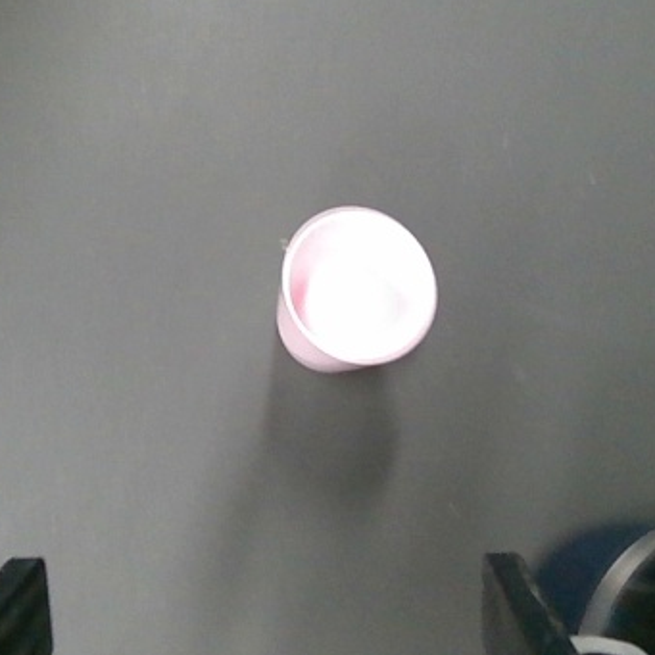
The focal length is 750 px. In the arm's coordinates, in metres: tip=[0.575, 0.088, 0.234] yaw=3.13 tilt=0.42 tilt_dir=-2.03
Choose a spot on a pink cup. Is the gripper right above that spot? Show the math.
Pink cup: at (358, 287)
Where the gripper would land: (213, 569)
Error right in the picture ~ 0.076 m
Error up in the picture ~ 0.151 m
Picture right, in the arm's axes = (cos(yaw), sin(yaw)) = (cos(3.13), sin(3.13)) = (-1.000, 0.012)
Picture up, in the arm's axes = (-sin(yaw), cos(yaw)) = (-0.012, -1.000)
Move = error right * picture right + error up * picture up = 0.076 * (-1.000, 0.012) + 0.151 * (-0.012, -1.000) = (-0.078, -0.150) m
Target = tip + move = (0.575, 0.088) + (-0.078, -0.150) = (0.497, -0.062) m
Length of the move = sqrt((-0.078)**2 + (-0.150)**2) = 0.169 m
Lined up (within 0.02 m)? 0.169 >= 0.02, so no
